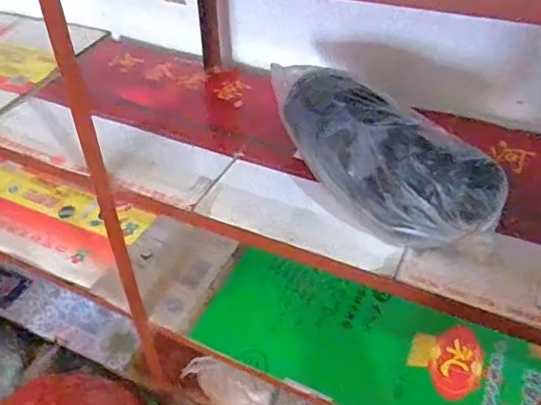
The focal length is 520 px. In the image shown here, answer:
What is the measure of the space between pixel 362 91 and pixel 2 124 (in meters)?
0.530

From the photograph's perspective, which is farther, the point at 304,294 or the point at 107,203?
the point at 304,294

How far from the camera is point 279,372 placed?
81.4 centimetres

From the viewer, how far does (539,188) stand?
0.658 m

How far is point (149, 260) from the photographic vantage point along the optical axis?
94.9cm

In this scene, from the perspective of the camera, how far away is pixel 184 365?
3.441 ft

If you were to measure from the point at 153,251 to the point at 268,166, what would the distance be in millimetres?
387

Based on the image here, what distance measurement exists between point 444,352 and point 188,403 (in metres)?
0.511

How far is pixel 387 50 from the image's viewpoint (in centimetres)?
78.5

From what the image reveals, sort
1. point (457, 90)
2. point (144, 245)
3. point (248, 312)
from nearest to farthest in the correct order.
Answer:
1. point (457, 90)
2. point (248, 312)
3. point (144, 245)

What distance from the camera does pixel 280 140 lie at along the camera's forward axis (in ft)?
2.353

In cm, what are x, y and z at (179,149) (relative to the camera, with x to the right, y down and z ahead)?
(-12.5, -7.3, 70.3)

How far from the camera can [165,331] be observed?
33.14 inches

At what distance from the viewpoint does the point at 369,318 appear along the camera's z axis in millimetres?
861

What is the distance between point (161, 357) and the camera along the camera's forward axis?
41.43 inches

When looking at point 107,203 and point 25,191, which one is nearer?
point 107,203

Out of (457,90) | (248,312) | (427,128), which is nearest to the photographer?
(427,128)

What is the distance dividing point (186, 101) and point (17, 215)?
49.0cm

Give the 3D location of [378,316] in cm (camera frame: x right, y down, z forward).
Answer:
(17.3, 18.3, 86.3)

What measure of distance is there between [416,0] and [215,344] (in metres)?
0.625

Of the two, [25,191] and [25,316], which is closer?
[25,191]

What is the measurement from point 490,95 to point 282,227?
0.382 m

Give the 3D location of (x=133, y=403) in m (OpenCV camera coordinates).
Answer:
(-0.271, 0.397, 1.030)
